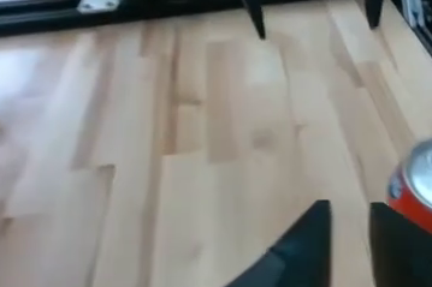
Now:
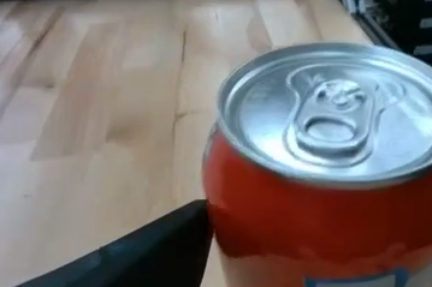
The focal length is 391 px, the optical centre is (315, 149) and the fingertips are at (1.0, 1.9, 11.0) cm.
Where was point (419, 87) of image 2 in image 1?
out of view
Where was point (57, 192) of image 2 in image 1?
[233, 187]
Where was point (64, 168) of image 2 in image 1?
[232, 169]
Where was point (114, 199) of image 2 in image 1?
[273, 193]
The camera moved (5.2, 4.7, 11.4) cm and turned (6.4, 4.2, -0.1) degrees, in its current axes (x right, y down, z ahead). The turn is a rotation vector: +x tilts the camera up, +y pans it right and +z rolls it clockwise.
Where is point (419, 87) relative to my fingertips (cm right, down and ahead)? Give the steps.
Same point in image 1: out of view, so can't triangulate
Estimated depth ≈ 9.1 cm
Right of the camera = (x - centre x) × depth / focal length = (419 - 315) × 9.1 / 391 = 2.4 cm
Down from the camera = (y - centre y) × depth / focal length = (87 - 149) × 9.1 / 391 = -1.4 cm
From the fingertips = (right, down, depth) - fingertips = (2.4, -1.4, 9.1) - (1.0, 1.9, 11.0) = (1.4, -3.3, -1.9) cm
Between the fingers? no
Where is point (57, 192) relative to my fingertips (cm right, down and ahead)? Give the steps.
Same point in image 1: (233, 187)
Lens distortion: small
Corrected for the turn = (233, 187) rotated by (-6.4, -4.2, 0.1) degrees = (201, 233)
Disparity in x = 201 - 57 = 144 px
Pixels from centre = 201 - 315 = -114 px
Depth = (focal length × move right - pixels from centre × move ahead) / disparity = (391 × 5.2 - (-114) × 11.4) / 144 = (2033.2 - (-1299.6)) / 144 = 3332.8 / 144 = 23.1 cm
Right of the camera ≈ -15.4 cm
Down from the camera ≈ 2.6 cm
From the fingertips = (right, down, depth) - fingertips = (-15.4, 2.6, 23.1) - (1.0, 1.9, 11.0) = (-16.4, 0.7, 12.1) cm
Between the fingers? no
